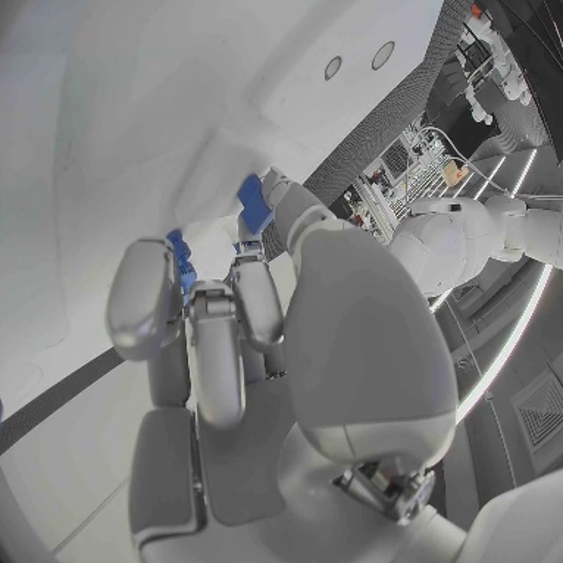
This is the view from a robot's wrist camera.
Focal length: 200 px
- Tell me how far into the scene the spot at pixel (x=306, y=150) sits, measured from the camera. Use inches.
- ~6.3 inches
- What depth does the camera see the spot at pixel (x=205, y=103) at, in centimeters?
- ~6.6 centimeters
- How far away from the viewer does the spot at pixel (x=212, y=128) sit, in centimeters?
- ~7.9 centimeters
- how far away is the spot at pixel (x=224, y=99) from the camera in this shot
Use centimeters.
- ~7.0 centimeters
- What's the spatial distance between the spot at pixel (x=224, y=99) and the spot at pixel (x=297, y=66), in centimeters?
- ~3.8 centimeters
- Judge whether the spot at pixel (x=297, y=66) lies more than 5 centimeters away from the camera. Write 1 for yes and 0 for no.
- 1
